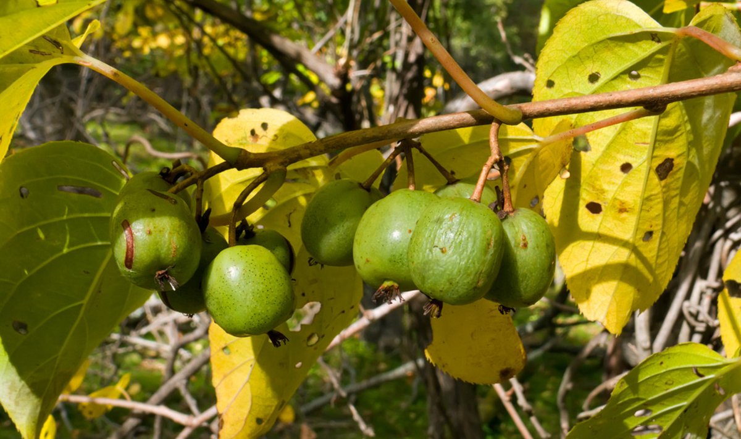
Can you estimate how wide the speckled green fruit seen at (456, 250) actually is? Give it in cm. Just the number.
2.3
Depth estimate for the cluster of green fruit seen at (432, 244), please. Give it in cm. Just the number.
21.6
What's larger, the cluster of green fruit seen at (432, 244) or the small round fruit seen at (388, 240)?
cluster of green fruit
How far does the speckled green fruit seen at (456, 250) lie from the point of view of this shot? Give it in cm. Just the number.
21.4
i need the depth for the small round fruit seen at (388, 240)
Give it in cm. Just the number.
22.4
